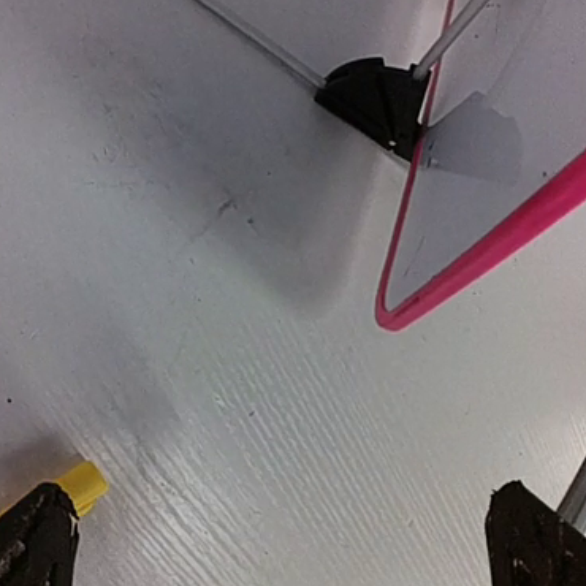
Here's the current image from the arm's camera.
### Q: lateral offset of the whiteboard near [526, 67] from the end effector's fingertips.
right: 6 cm

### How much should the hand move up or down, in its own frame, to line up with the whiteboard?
up: 7 cm

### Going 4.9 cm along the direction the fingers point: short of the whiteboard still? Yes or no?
yes

